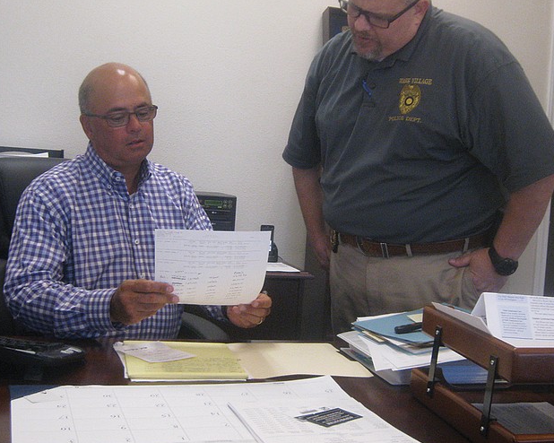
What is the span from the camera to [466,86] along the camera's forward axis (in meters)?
1.77

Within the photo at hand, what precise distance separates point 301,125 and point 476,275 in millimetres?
730

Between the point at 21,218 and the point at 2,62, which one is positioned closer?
the point at 21,218

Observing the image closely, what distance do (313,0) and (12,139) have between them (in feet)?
4.46

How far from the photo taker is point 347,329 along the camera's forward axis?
2.09 meters

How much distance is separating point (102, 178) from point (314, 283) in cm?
137

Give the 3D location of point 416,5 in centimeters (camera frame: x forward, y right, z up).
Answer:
(179, 38, 59)

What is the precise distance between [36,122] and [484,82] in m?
1.69

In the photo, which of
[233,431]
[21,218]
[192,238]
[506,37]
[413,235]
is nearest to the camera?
[233,431]

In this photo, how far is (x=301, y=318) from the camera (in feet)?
8.39

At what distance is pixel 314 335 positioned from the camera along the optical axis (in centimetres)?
290

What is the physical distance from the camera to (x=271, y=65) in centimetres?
277

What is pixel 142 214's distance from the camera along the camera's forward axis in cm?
172

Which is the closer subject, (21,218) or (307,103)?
(21,218)

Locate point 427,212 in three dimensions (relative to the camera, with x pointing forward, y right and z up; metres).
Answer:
(1.81, 0.41, 0.03)

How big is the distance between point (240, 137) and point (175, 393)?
182cm

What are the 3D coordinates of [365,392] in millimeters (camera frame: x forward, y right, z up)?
(1140, 153, -295)

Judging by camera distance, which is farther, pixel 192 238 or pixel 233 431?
pixel 192 238

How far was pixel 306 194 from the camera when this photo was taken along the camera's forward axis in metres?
2.25

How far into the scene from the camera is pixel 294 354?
4.39 feet

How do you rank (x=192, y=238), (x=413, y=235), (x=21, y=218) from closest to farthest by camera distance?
(x=192, y=238), (x=21, y=218), (x=413, y=235)

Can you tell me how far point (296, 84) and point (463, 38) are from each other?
110 cm

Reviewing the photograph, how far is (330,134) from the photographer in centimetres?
197
